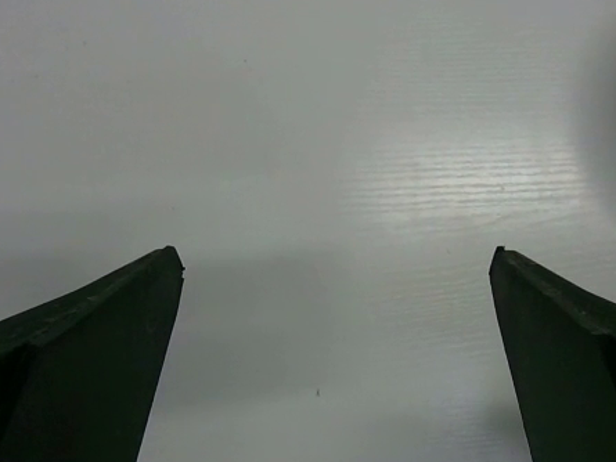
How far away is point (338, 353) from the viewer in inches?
12.46

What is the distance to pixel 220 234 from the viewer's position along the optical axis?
0.313 m

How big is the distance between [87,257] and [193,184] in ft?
0.229

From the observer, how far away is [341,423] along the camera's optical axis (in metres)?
0.318

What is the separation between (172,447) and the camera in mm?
317

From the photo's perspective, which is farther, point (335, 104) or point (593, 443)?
point (335, 104)

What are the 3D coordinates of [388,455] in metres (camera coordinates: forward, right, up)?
(0.319, 0.047, -0.130)

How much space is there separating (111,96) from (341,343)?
19.1cm

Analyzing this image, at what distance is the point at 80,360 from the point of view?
0.337 feet

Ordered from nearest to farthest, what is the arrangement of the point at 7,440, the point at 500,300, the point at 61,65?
1. the point at 7,440
2. the point at 500,300
3. the point at 61,65

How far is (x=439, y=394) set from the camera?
0.318 m

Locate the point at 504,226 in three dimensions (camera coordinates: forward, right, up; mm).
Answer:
(316, 118, 3)

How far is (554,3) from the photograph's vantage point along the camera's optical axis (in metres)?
0.312

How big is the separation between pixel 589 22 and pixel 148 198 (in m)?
0.285

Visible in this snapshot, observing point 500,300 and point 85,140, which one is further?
point 85,140

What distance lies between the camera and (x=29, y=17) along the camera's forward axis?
30.7 centimetres

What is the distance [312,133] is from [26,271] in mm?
174

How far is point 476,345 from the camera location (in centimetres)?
31.8

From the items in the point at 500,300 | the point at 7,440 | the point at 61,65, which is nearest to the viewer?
the point at 7,440

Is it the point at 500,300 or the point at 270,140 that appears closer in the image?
the point at 500,300

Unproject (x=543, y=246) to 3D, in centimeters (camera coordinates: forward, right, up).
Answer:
(31.7, 14.2, -1.0)

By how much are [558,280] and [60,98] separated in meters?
0.287

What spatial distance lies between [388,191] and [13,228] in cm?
20.9
